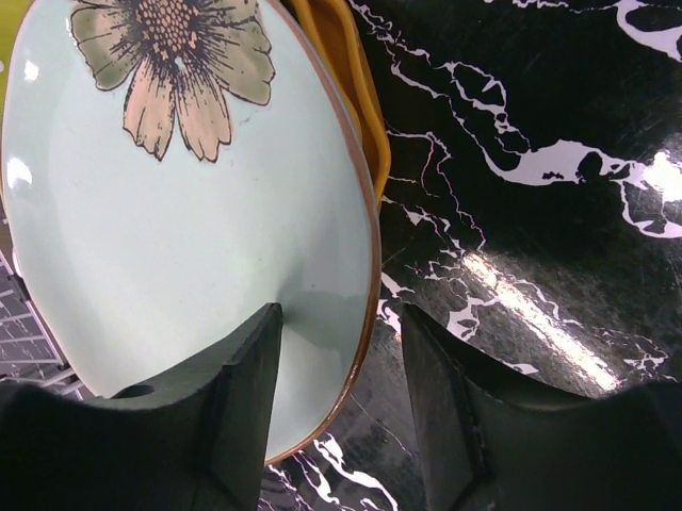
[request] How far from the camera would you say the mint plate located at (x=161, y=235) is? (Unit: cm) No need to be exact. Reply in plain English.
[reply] The camera is separated from the mint plate located at (x=161, y=235) by 18 cm.
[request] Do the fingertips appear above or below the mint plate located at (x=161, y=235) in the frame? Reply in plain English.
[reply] The fingertips appear below the mint plate located at (x=161, y=235) in the frame.
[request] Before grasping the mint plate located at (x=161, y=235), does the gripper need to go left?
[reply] Yes.
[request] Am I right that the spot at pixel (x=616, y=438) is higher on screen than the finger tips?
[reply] No.
